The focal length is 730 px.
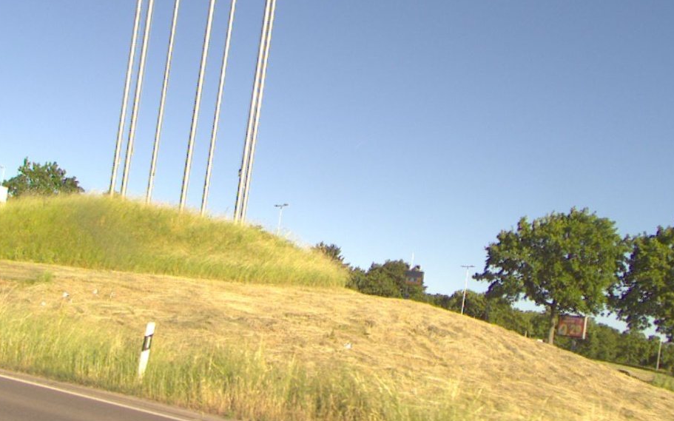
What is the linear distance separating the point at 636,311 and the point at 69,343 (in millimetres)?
62478

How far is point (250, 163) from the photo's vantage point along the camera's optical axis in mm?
44809

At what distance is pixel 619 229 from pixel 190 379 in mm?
69791

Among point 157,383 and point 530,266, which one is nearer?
point 157,383

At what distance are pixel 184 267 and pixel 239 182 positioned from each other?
1159 cm

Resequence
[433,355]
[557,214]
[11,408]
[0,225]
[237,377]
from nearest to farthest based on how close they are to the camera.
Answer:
[11,408]
[237,377]
[433,355]
[0,225]
[557,214]

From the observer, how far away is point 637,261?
2795 inches

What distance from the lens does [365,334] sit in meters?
22.0

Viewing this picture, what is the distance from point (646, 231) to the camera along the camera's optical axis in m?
71.1

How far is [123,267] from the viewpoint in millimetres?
28911

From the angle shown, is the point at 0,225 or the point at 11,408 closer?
the point at 11,408

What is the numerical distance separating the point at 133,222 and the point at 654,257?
50515 millimetres

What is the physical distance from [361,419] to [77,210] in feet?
89.5

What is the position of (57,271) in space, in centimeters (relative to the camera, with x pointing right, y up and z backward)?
(-927, -189, -2339)

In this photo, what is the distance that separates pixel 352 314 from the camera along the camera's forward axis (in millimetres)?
24724

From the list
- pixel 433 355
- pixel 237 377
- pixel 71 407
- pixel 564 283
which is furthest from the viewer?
pixel 564 283

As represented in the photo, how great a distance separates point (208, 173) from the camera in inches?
1840

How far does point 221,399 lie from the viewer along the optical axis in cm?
1042

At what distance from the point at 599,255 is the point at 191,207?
44.2 metres

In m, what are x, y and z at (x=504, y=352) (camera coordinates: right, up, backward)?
(5.57, -4.59, -24.67)

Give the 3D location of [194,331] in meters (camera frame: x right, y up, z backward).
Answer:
(-3.79, -3.06, -18.87)

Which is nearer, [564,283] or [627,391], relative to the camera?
[627,391]

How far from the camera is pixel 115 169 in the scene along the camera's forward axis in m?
42.4
